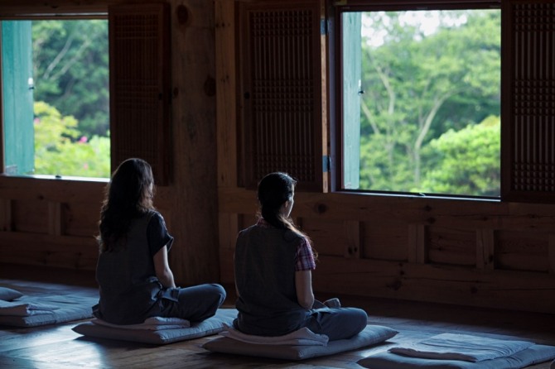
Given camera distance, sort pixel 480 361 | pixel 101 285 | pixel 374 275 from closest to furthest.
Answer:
pixel 480 361 → pixel 101 285 → pixel 374 275

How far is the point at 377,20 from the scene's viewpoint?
69.9 ft

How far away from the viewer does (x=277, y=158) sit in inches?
380

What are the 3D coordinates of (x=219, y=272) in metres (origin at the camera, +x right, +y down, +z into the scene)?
(-0.39, 0.60, 10.29)

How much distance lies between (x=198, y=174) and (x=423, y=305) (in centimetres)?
188

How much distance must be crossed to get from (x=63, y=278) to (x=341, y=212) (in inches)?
88.2

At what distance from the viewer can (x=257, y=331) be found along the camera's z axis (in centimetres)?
710

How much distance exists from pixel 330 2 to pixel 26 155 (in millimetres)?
3460

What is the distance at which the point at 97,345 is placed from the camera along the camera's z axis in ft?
24.6

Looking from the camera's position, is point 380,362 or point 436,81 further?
point 436,81

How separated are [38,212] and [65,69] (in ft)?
40.4

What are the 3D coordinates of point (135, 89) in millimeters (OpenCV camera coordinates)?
(-959, -640, 10276)

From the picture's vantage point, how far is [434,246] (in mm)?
9142

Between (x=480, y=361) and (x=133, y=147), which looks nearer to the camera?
(x=480, y=361)

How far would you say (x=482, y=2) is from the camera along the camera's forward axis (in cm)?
872

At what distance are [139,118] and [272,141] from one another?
1079 mm

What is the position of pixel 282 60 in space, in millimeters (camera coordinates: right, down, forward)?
(34, -773, 9500)

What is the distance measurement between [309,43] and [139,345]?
2.64m

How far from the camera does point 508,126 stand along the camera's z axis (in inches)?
334

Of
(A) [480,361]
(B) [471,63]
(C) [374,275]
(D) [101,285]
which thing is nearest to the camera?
(A) [480,361]

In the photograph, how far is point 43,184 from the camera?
36.9ft

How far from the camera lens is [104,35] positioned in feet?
77.9
